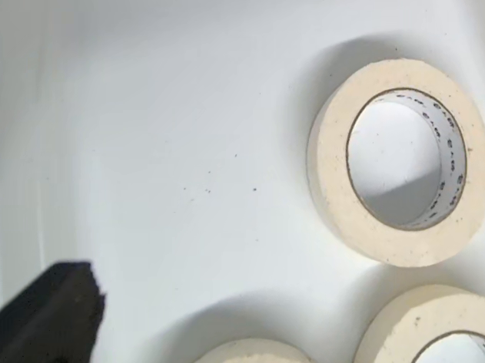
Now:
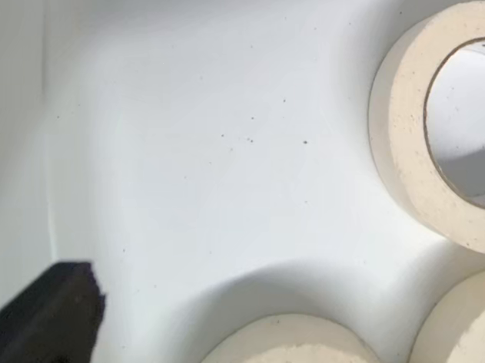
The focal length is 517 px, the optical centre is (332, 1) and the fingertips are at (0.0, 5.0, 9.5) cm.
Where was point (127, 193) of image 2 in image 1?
[105, 243]
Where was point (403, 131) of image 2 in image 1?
[329, 170]
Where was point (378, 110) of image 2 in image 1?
[312, 155]
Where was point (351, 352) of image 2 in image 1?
[294, 360]
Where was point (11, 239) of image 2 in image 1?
[12, 256]
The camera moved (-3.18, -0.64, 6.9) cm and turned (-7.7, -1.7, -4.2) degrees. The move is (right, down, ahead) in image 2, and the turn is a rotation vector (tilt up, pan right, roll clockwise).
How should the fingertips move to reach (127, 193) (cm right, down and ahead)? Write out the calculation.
In image 1: (105, 243)
Lens distortion: small, but non-square pixels can throw off triangulation
Depth ≈ 25.4 cm
Right of the camera ≈ -10.1 cm
Down from the camera ≈ 8.9 cm
From the fingertips = (right, down, depth) - fingertips = (-10.1, 8.9, 25.4) - (0.0, 5.0, 9.5) = (-10.1, 3.9, 15.9) cm
Is that point where the fingertips would close? no
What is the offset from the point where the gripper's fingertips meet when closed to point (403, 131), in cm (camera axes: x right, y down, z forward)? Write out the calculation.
In image 1: (329, 170)
Lens distortion: small
Without the rotation = (329, 170) rotated by (7.7, 1.7, 4.2) degrees = (335, 96)
Parallax in x = 335 - 403 = -68 px
Pixels from centre = 335 - 332 = 3 px
Depth = (focal length * move right - pixels from centre * move ahead) / parallax = (517 * (-3.18) - 3 * 6.9) / (-68) = (-1644.06 - 20.7) / (-68) = -1664.76 / (-68) = 24.5 cm
Right of the camera ≈ 3.3 cm
Down from the camera ≈ 5.8 cm
From the fingertips = (right, down, depth) - fingertips = (3.3, 5.8, 24.5) - (0.0, 5.0, 9.5) = (3.3, 0.8, 15.0) cm
Is that point where the fingertips would close? no
